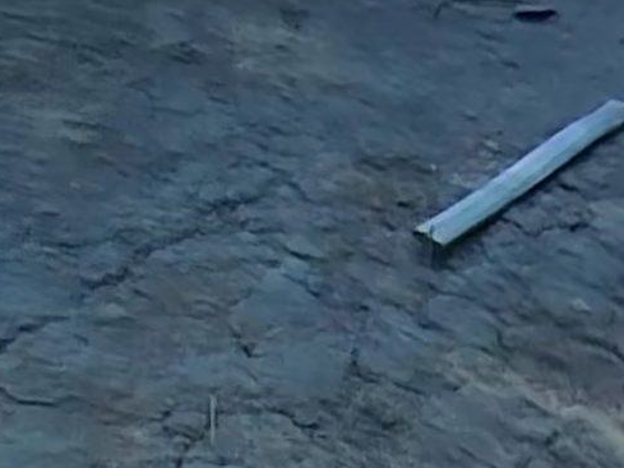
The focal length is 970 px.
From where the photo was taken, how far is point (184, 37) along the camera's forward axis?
1.07m

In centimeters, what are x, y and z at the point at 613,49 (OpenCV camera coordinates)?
(35.3, -21.9, 119.8)

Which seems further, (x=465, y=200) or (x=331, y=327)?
(x=465, y=200)

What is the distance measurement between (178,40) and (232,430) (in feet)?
1.81

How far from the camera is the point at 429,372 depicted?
70.1 centimetres

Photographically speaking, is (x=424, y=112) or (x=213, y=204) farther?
(x=424, y=112)

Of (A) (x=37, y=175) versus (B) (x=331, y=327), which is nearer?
(B) (x=331, y=327)

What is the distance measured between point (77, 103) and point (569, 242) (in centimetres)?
47.4

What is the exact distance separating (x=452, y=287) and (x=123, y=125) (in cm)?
34.9

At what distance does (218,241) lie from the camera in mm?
792

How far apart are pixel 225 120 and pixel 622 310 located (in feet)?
1.31

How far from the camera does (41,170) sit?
2.777ft

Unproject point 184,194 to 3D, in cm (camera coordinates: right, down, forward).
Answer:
(-11.2, -3.5, 84.0)

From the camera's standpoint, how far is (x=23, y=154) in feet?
2.85

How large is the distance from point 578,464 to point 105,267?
374 mm

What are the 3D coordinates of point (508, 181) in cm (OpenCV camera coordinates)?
(17.4, -4.7, 89.5)

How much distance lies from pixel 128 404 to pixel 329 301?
18.1 centimetres

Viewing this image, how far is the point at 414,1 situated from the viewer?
1.21m

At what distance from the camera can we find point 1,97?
94.6cm

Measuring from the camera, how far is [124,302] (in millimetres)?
729

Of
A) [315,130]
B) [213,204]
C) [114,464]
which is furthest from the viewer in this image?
[315,130]

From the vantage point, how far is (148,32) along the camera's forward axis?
107.4 cm

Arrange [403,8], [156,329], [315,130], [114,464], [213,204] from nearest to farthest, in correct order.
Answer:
[114,464] → [156,329] → [213,204] → [315,130] → [403,8]
